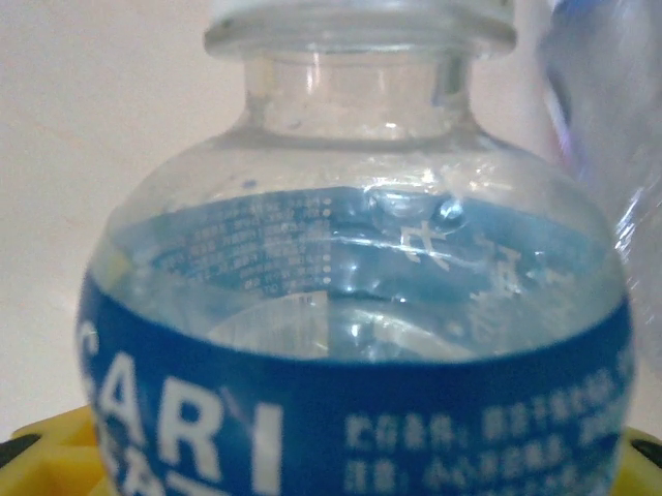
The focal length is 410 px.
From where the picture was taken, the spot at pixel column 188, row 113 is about 7.6 inches away.
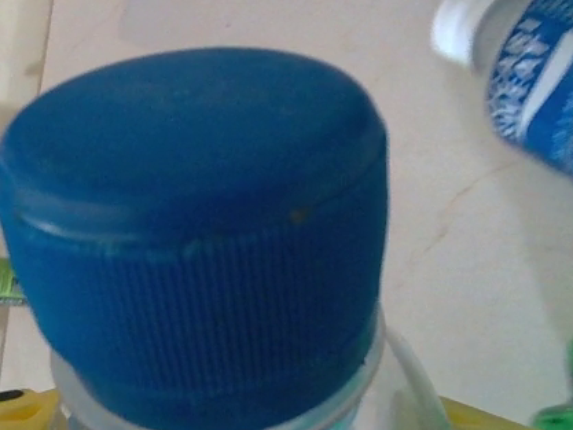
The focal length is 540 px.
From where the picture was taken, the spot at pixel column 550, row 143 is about 6.5 inches away.
